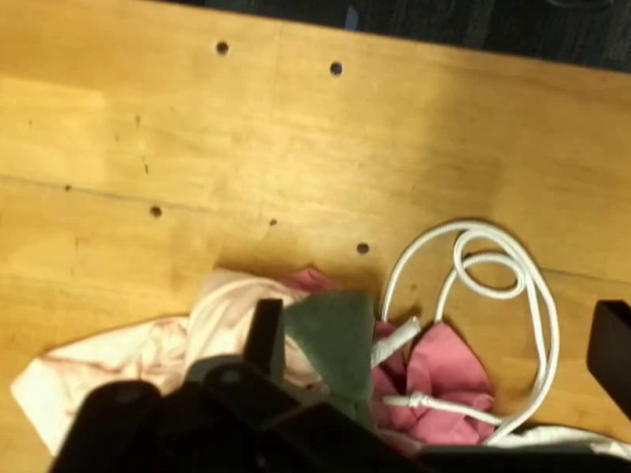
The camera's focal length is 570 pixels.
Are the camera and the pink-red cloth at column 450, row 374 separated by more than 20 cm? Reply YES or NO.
YES.
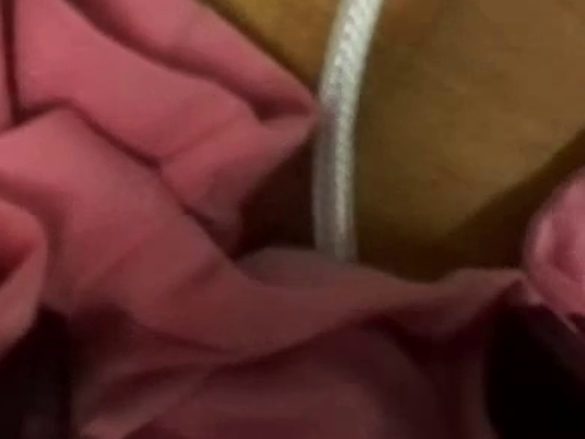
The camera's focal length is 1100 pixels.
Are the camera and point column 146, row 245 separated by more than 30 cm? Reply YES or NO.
NO.
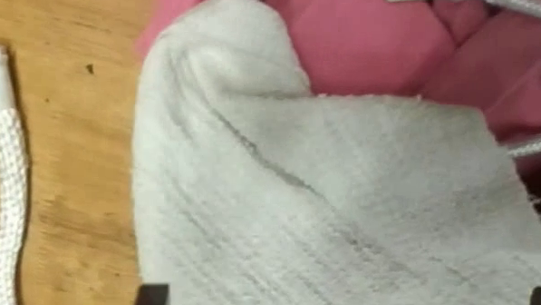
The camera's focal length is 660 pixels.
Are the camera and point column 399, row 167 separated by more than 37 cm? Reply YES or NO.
NO.
